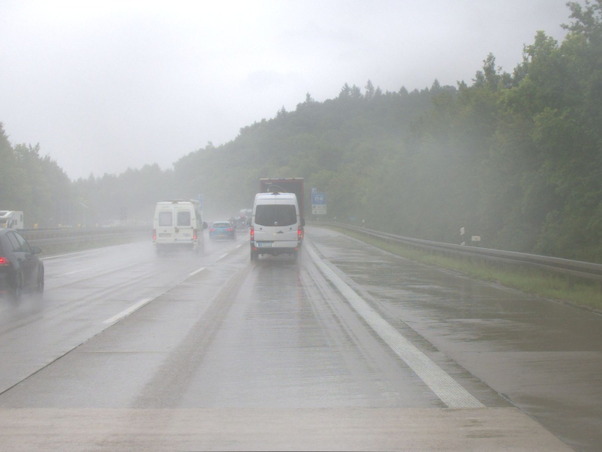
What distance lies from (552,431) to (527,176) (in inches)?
1779

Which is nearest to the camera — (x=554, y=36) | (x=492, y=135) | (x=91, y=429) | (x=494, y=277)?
(x=91, y=429)

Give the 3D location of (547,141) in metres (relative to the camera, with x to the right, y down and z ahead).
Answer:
(8.38, -2.87, 44.03)

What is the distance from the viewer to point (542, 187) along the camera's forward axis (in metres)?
49.0

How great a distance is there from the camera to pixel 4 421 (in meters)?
9.66

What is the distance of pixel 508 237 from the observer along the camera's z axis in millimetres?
53123

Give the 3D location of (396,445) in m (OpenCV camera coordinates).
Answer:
(0.65, 1.47, 8.71)

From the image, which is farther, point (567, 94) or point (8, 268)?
point (567, 94)

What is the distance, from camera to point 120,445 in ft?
26.9

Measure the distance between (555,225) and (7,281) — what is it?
2751 cm

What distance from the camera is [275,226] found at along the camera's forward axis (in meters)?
48.1

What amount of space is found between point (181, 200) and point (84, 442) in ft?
155

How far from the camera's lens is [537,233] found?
49.2 metres

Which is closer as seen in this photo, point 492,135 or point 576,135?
point 576,135

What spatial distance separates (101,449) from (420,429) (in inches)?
92.1

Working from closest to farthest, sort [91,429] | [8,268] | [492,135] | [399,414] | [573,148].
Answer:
1. [91,429]
2. [399,414]
3. [8,268]
4. [573,148]
5. [492,135]

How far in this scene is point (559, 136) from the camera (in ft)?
143

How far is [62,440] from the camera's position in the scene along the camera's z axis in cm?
876

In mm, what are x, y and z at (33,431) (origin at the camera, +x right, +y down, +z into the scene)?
(-1897, 1443, 9114)

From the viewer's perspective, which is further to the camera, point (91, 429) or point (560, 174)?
point (560, 174)

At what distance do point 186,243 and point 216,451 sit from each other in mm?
47477

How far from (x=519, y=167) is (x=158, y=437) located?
4548 centimetres

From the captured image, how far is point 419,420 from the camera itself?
9658mm
